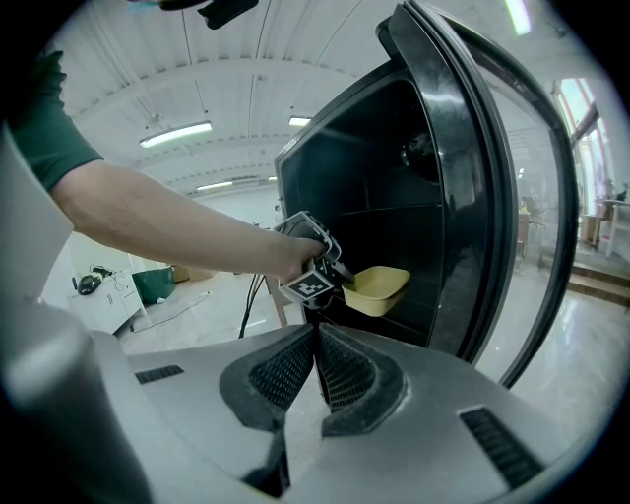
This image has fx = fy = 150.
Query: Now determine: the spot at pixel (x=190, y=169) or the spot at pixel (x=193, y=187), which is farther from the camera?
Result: the spot at pixel (x=193, y=187)
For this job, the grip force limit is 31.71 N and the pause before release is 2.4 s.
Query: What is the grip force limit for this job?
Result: 31.71 N
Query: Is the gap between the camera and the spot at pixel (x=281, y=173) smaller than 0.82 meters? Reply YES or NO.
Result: YES
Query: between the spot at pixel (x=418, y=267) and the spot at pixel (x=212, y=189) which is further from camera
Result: the spot at pixel (x=212, y=189)
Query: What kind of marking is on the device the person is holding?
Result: a black-and-white square pattern
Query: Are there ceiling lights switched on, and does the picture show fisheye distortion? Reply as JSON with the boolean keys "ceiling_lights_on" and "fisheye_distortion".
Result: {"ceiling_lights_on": true, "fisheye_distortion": true}
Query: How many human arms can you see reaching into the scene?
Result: There is one human arm.
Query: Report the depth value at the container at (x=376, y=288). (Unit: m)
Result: approx. 0.36 meters
